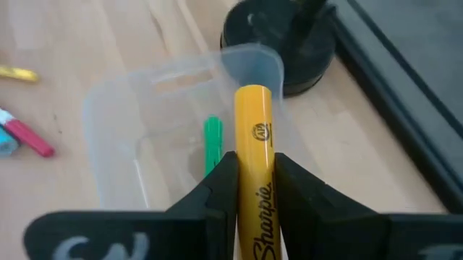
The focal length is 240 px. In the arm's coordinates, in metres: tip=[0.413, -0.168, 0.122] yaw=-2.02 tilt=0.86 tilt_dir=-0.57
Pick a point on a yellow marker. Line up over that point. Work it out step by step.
Yellow marker: at (253, 130)
Where the gripper would land: (253, 170)
Offset right in the image ≈ -0.003 m
Offset up in the image ≈ 0.011 m
Image right, in the arm's axes = (cos(yaw), sin(yaw)) = (cos(-2.02), sin(-2.02)) = (-0.434, -0.901)
Image up, in the arm's axes = (-sin(yaw), cos(yaw)) = (0.901, -0.434)
Move = offset right × image right + offset up × image up = -0.003 × (-0.434, -0.901) + 0.011 × (0.901, -0.434) = (0.011, -0.002) m
New position = tip + move = (0.413, -0.168) + (0.011, -0.002) = (0.424, -0.170) m
Distance to move = √(0.011² + (-0.002)²) = 0.011 m
Lined up before the move (within 0.02 m)? 0.011 < 0.02, so yes
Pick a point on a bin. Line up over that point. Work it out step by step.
Bin: at (116, 108)
Where the gripper would land: (253, 170)
Offset right in the image ≈ -0.110 m
Offset up in the image ≈ 0.094 m
Image right, in the arm's axes = (cos(yaw), sin(yaw)) = (cos(-2.02), sin(-2.02)) = (-0.434, -0.901)
Image up, in the arm's axes = (-sin(yaw), cos(yaw)) = (0.901, -0.434)
Move = offset right × image right + offset up × image up = -0.110 × (-0.434, -0.901) + 0.094 × (0.901, -0.434) = (0.132, 0.058) m
New position = tip + move = (0.413, -0.168) + (0.132, 0.058) = (0.545, -0.110) m
Distance to move = √(0.132² + 0.058²) = 0.144 m
Lined up before the move (within 0.02 m)? 0.144 ≥ 0.02, so no
